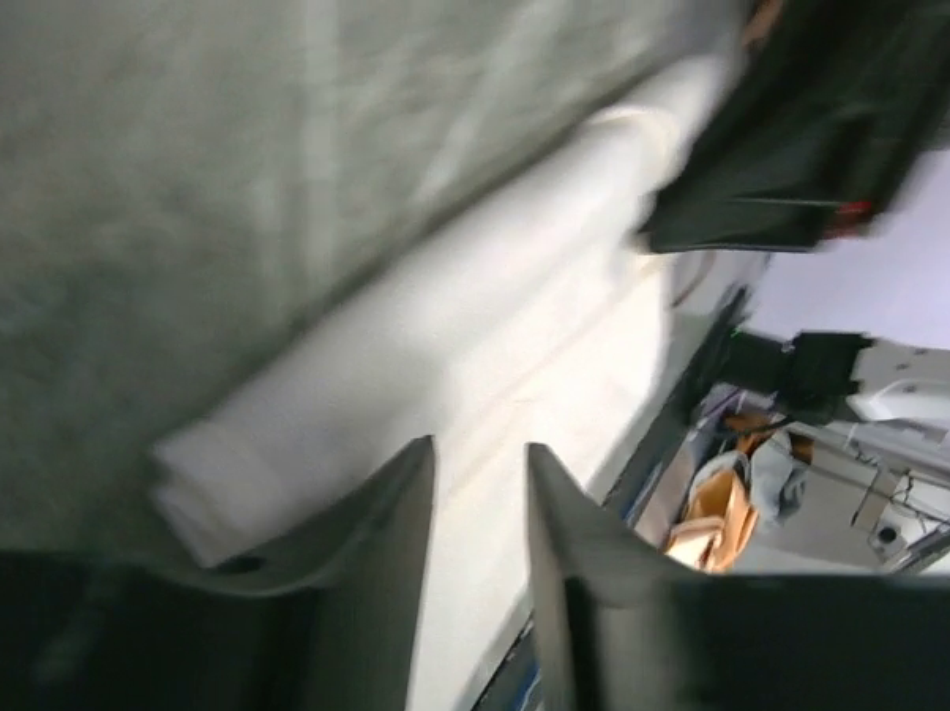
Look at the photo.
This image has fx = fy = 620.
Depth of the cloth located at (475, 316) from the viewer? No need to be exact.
about 162 mm

